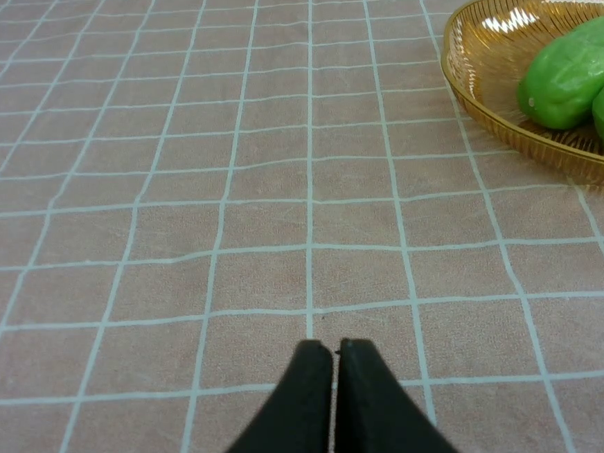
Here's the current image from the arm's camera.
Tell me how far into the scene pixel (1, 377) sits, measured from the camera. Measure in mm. 272
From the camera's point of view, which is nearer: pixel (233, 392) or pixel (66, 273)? pixel (233, 392)
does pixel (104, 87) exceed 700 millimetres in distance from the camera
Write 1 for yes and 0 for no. 0
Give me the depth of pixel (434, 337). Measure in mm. 268
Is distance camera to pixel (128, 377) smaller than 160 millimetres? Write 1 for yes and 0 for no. 0
